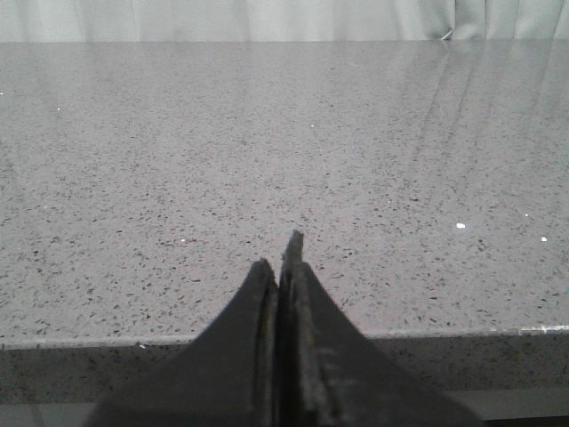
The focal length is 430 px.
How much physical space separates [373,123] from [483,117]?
0.105m

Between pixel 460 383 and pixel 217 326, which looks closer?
pixel 217 326

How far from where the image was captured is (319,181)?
0.998 feet

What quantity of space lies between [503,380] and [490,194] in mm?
130

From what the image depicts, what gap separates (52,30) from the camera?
0.724m

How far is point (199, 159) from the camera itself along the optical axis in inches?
13.22

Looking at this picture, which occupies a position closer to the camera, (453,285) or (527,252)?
(453,285)

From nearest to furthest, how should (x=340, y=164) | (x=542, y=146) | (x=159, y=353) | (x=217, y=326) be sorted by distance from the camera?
(x=217, y=326)
(x=159, y=353)
(x=340, y=164)
(x=542, y=146)

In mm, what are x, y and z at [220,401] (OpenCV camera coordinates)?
(-8, 26, 55)

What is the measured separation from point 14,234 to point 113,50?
506 millimetres

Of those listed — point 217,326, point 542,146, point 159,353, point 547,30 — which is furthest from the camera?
point 547,30

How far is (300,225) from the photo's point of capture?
0.844 feet

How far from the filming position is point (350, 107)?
443mm

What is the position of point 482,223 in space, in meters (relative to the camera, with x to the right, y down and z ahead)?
(0.116, 0.018, 0.259)

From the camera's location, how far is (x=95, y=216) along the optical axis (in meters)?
0.266

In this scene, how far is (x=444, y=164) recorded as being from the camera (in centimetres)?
32.9

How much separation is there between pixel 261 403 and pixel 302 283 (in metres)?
0.040

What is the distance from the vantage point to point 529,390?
0.653ft

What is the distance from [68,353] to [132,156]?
18.9 centimetres

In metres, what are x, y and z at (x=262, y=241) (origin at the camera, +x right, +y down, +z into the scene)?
(-0.013, 0.027, 0.244)

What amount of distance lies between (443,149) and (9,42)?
731 millimetres

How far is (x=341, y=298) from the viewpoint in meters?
0.204

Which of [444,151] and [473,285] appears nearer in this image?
[473,285]
